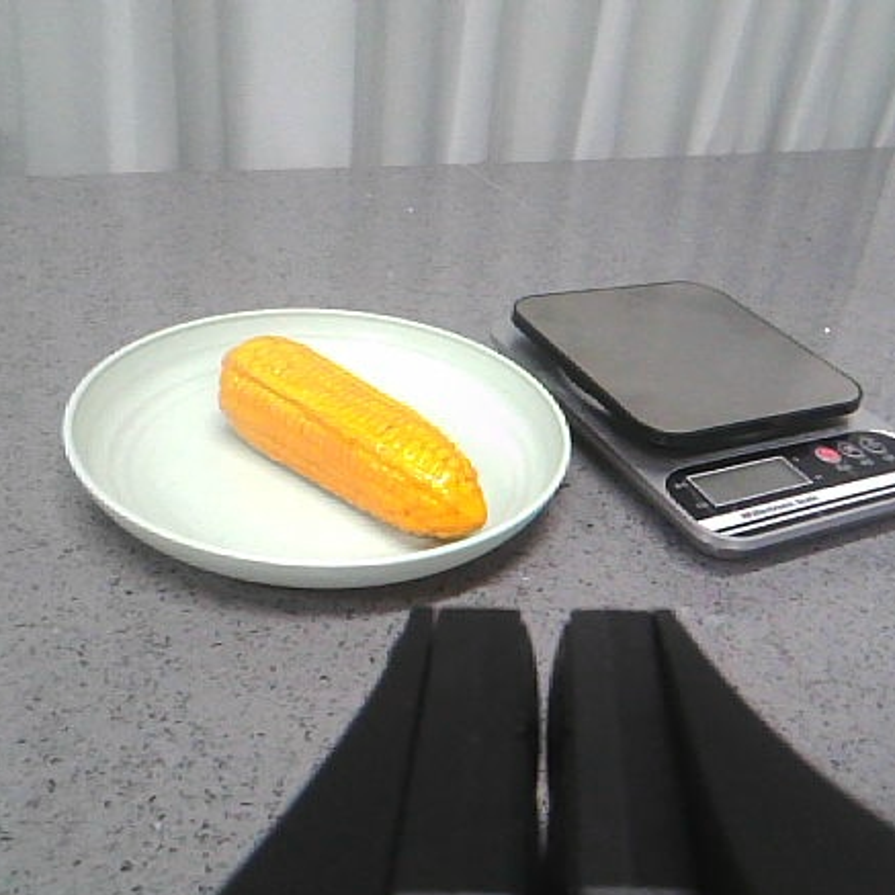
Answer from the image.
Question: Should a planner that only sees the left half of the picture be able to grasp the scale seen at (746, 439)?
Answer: no

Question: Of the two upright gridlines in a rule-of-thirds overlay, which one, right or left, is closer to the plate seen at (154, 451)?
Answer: left

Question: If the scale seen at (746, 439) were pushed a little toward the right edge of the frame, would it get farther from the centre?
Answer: yes

